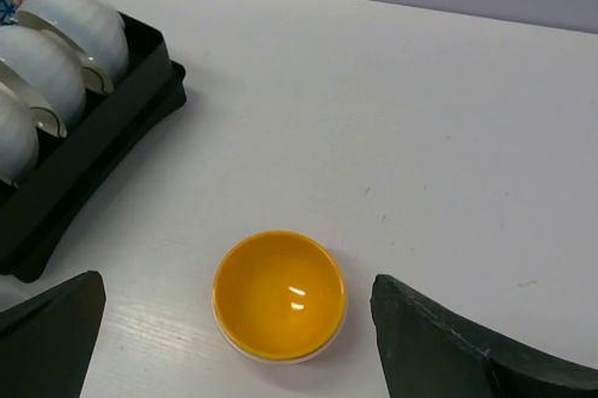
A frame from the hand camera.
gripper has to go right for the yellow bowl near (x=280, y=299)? yep
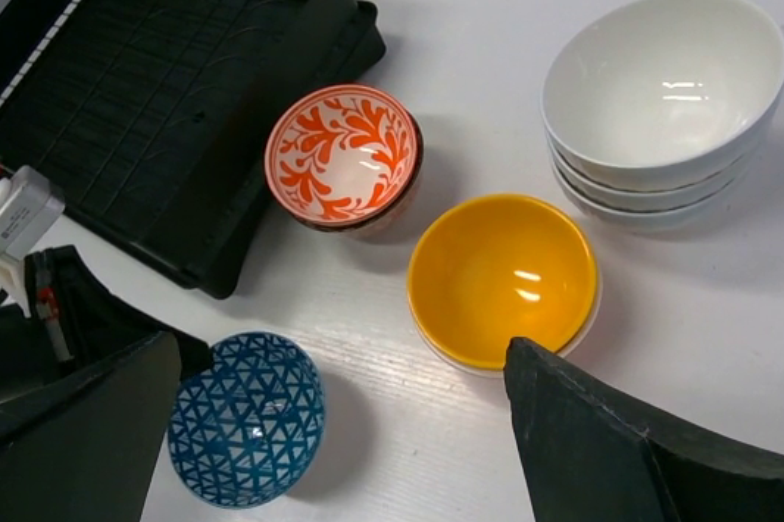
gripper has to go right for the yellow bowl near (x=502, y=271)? yep
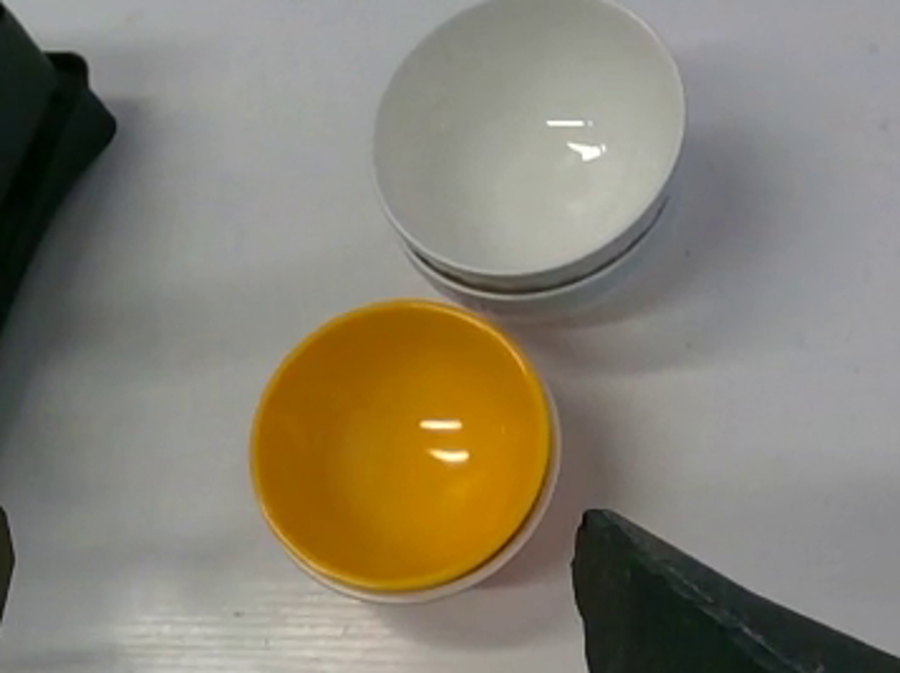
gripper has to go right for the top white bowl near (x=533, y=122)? yep
